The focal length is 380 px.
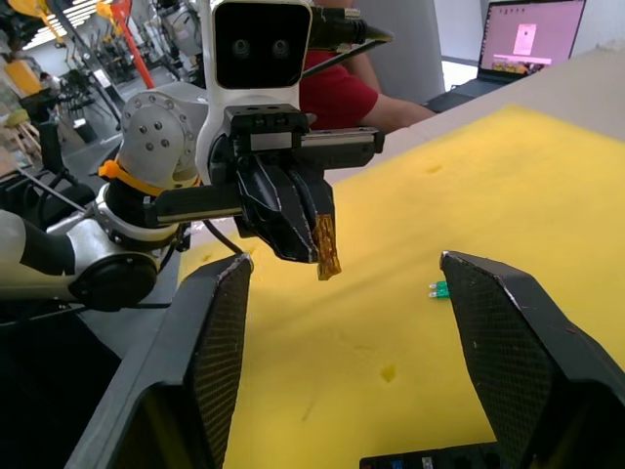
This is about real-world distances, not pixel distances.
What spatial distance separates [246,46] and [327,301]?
23.9 cm

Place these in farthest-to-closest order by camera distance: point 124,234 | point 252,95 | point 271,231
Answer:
point 124,234 → point 252,95 → point 271,231

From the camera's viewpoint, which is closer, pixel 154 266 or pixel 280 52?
pixel 280 52

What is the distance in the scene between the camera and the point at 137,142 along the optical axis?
9.33 inches

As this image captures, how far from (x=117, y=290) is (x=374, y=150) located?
0.806 feet

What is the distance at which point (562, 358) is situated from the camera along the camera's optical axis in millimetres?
59

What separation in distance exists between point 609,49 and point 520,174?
428mm

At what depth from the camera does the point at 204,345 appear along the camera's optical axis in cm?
6.4

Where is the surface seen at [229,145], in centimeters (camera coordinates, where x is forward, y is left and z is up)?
(17.2, 3.8, 4.1)

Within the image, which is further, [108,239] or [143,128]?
[108,239]

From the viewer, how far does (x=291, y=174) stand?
0.157 meters

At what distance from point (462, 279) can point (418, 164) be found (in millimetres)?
414

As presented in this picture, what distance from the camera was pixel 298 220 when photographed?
122mm

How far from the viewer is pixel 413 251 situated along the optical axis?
1.189 feet

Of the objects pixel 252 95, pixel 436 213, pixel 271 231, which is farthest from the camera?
pixel 436 213

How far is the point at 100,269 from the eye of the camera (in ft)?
0.994

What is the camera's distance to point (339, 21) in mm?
189

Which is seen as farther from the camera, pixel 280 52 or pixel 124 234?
pixel 124 234

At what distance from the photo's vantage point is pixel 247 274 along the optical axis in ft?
0.368

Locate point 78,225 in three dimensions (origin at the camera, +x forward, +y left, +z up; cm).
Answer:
(31.5, 19.3, 1.0)

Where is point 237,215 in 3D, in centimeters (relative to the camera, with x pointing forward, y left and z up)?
(18.2, 3.6, 1.0)

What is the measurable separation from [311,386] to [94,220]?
21.9 cm

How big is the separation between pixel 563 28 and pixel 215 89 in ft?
4.041
